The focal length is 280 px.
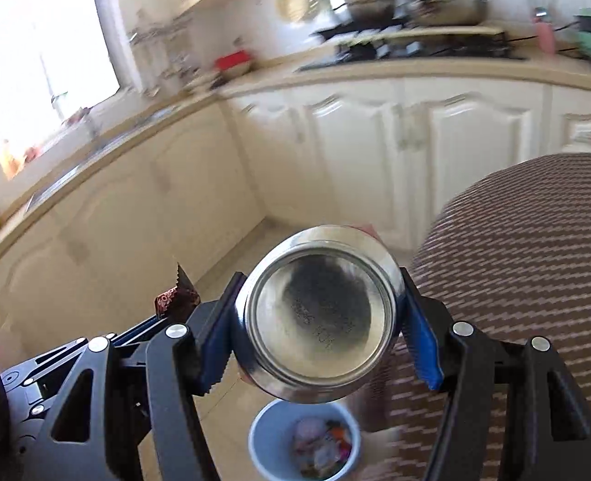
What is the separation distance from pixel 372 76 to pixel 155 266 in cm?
109.9

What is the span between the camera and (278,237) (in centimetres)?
153.9

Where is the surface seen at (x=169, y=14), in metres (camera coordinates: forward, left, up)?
(1.215, 0.839, 1.352)

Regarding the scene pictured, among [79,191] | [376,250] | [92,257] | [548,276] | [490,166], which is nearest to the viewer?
[376,250]

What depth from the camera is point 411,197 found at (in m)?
0.904

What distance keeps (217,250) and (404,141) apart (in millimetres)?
999

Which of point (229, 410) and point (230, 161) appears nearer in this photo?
point (229, 410)

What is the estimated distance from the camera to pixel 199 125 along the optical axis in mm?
1111

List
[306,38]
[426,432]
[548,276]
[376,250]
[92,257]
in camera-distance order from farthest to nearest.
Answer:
1. [306,38]
2. [92,257]
3. [548,276]
4. [426,432]
5. [376,250]

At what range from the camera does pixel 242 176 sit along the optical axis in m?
1.377

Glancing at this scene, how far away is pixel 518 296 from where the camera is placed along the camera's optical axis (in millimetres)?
174

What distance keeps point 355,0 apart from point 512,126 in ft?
2.280

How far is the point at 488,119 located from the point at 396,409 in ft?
2.356

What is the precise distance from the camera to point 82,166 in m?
0.802

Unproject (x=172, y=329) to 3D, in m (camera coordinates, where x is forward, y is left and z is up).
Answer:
(0.081, 0.039, -0.029)

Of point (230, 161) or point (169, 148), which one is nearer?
point (169, 148)

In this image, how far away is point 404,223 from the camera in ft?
3.291

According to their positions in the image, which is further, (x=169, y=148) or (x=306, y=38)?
(x=306, y=38)

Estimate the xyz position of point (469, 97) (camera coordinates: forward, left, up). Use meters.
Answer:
(0.552, -0.441, 0.353)

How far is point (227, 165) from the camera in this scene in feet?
4.241

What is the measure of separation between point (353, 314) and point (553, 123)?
76.1 cm

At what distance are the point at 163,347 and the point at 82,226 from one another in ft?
3.515

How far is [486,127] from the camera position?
574 millimetres
